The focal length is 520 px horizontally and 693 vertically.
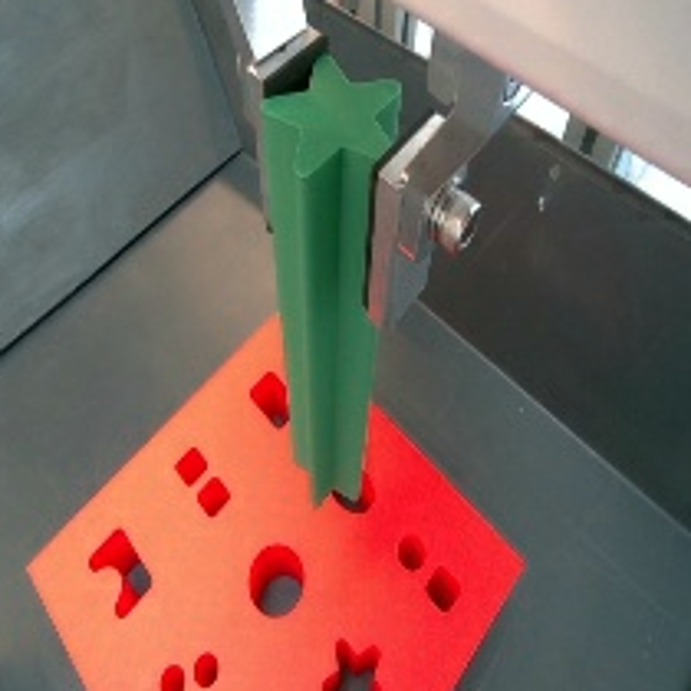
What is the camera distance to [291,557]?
0.341 meters

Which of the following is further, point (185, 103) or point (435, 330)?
point (185, 103)

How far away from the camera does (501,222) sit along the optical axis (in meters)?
0.397

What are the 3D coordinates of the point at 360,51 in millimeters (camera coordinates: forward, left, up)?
(386, -11, 166)

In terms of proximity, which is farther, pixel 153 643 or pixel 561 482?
pixel 561 482

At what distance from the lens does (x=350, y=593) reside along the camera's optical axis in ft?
1.049

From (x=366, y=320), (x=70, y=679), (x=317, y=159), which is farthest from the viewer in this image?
(x=70, y=679)

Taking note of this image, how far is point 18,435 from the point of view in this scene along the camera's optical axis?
0.416 meters

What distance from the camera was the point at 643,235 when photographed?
32.1cm

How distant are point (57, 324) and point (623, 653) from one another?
1.659 feet

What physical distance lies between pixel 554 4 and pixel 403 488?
305 millimetres

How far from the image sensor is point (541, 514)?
0.399 metres

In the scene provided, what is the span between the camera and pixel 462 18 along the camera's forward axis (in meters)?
0.076

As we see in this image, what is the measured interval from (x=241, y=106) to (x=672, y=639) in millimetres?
512

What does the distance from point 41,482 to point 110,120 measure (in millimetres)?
265

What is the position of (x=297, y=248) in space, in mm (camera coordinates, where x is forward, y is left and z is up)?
(130, 12, 18)

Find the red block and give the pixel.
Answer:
(245, 590)

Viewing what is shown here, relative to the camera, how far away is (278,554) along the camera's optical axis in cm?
34.1

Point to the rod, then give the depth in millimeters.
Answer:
(324, 314), 152 millimeters
